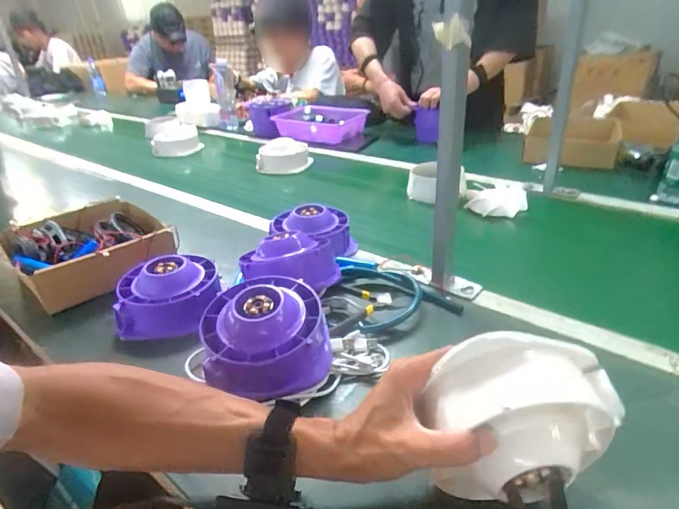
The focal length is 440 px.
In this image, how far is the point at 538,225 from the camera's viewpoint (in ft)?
2.773

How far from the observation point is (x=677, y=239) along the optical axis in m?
0.730

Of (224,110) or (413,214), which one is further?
(224,110)

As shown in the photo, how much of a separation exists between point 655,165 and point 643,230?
273mm

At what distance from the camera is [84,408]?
312 millimetres

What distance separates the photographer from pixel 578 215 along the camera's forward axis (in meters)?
0.831

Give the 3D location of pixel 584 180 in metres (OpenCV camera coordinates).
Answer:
(0.569, -0.171, 1.014)

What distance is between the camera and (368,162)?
3.930 ft

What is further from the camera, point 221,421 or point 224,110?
point 224,110

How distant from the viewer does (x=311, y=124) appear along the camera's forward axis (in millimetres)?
1411

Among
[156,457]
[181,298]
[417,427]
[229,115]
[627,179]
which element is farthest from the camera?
[229,115]

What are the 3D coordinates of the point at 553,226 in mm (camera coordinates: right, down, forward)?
(409, -54, 836)

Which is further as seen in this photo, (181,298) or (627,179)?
(627,179)

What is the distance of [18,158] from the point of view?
1.518 meters

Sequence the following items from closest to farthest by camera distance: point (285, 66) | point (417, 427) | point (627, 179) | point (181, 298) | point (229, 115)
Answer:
point (417, 427), point (181, 298), point (627, 179), point (229, 115), point (285, 66)

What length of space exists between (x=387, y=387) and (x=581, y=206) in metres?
0.702

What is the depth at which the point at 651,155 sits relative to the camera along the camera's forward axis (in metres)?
0.995

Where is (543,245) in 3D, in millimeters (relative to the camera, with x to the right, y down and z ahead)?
(387, -16, 828)

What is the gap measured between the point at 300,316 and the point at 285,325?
19mm

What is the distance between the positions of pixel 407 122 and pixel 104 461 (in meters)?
1.362

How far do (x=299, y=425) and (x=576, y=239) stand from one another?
691 mm

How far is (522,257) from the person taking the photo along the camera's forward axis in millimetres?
830

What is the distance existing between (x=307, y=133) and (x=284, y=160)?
271mm
